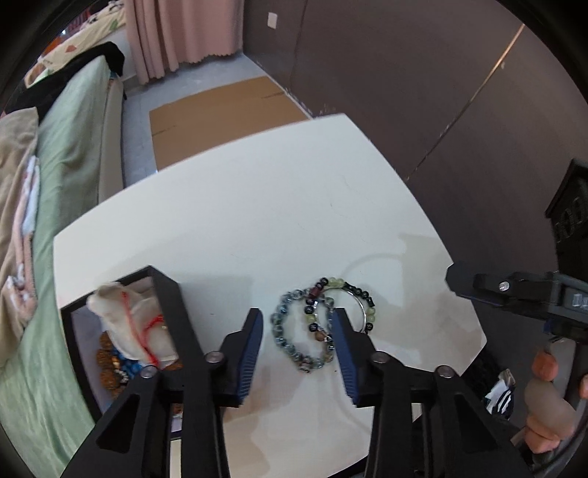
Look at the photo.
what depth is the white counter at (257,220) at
Looks like 0.214 m.
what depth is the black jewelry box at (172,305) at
Looks like 0.146 m.
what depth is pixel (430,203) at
Looks like 0.583 m.
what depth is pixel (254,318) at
Looks like 0.110 m.
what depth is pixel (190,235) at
Looks like 0.201 m.
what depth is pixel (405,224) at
Looks like 0.233 m.
